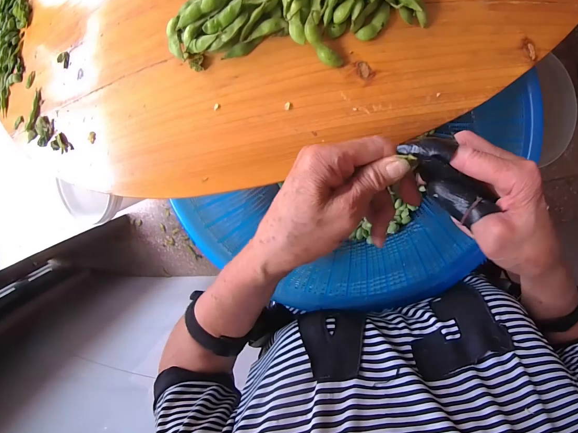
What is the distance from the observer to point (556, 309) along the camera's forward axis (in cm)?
20.9

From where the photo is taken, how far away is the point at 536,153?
0.776 feet

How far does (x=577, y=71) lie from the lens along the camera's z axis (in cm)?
73.0

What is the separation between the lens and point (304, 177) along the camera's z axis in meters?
0.208

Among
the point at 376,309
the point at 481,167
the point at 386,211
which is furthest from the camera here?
the point at 376,309

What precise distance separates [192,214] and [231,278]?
0.138 metres

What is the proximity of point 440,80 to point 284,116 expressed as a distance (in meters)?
0.136

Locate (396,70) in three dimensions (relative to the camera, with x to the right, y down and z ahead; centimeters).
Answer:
(8.6, -11.9, 23.1)

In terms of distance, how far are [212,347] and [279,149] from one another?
199mm

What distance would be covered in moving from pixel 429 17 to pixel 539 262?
0.706ft

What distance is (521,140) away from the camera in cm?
25.1

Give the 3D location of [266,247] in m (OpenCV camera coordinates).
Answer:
(-0.016, 0.021, 0.219)

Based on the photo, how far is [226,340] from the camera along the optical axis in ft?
0.944

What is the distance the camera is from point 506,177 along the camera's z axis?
170 mm

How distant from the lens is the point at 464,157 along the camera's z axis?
0.600ft

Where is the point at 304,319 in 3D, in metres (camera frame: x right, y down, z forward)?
(0.011, 0.089, 0.267)

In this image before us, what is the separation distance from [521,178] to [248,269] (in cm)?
19.8

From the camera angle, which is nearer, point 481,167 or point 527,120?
point 481,167

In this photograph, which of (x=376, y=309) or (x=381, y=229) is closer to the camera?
(x=381, y=229)

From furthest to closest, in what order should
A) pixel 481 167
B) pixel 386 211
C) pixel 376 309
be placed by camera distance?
pixel 376 309, pixel 386 211, pixel 481 167

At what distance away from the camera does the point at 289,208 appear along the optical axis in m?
0.211

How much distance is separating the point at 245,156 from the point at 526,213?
0.228 metres

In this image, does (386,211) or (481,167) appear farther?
(386,211)
